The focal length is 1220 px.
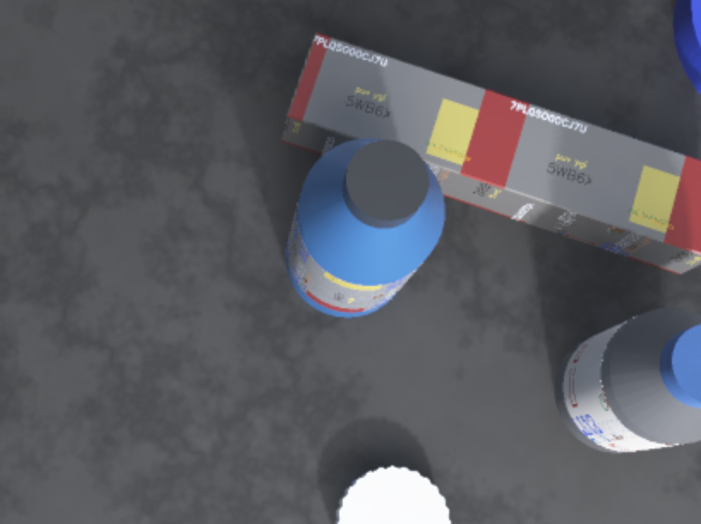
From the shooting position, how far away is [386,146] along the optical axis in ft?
1.440

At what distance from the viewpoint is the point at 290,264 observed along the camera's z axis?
21.42 inches

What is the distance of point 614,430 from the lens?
1.680ft

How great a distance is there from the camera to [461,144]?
54.5 centimetres

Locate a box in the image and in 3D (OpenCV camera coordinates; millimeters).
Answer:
(515, 154), at (73, -48, 547)

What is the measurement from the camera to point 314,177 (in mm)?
471

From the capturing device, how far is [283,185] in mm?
572

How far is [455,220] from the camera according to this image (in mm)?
578

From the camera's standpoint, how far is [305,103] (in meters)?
0.541
